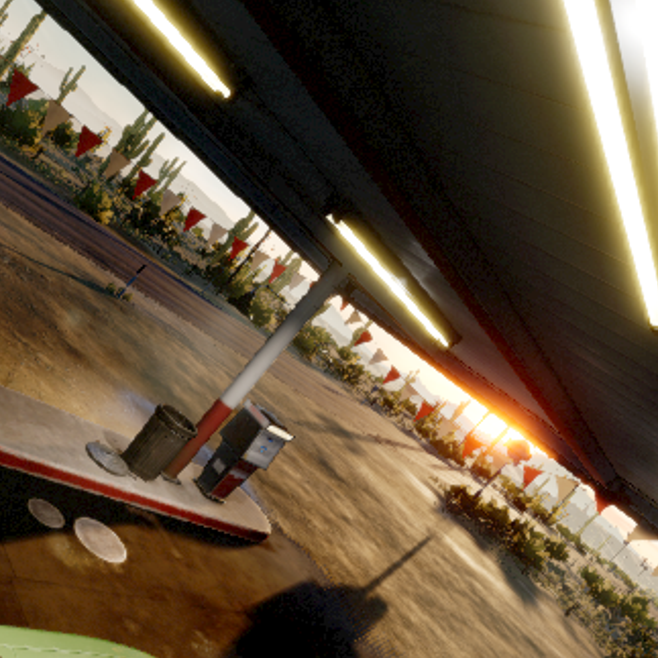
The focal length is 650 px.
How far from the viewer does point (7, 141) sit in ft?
86.5

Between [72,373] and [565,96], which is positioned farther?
[72,373]

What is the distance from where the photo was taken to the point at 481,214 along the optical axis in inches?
149

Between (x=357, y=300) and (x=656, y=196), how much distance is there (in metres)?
10.9

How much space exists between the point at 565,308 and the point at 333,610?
768cm

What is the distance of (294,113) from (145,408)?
8140 millimetres

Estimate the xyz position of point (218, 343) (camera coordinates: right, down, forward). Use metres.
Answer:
(-4.00, 0.58, 23.02)

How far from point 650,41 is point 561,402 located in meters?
5.51

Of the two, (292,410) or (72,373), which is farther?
(292,410)

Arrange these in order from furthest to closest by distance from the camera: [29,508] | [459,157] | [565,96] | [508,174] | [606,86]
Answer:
[29,508], [459,157], [508,174], [565,96], [606,86]

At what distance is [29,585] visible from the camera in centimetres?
518

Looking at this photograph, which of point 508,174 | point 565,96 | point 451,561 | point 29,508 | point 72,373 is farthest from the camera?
point 451,561

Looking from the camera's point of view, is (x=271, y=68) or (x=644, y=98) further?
(x=271, y=68)

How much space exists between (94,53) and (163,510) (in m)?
5.81

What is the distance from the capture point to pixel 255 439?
9.43 m

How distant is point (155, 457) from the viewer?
8317 mm

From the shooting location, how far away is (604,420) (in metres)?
6.36

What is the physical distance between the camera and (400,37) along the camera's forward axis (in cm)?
265

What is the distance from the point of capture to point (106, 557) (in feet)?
21.2

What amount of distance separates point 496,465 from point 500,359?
308cm

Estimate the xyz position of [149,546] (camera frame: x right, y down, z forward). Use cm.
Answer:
(-213, 259, 735)

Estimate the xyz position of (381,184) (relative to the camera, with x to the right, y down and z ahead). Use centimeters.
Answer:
(28, -81, 385)

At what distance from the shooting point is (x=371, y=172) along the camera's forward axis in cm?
378
